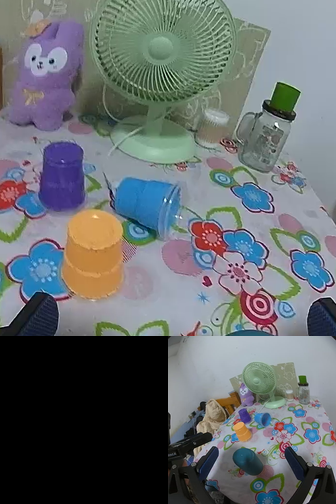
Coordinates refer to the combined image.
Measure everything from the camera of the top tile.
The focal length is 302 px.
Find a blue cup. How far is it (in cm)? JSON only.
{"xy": [147, 205], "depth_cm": 37.3}
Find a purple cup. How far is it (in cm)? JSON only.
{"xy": [63, 177], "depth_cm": 35.8}
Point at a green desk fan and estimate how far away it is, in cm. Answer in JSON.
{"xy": [163, 63], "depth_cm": 39.6}
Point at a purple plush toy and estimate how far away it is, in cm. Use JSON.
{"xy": [48, 73], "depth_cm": 48.5}
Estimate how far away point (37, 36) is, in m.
0.472
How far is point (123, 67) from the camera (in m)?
0.410
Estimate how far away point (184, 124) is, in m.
0.691
